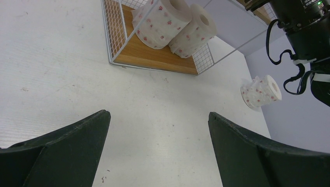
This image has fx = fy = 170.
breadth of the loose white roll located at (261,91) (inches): 5.8
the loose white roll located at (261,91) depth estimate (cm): 66.9
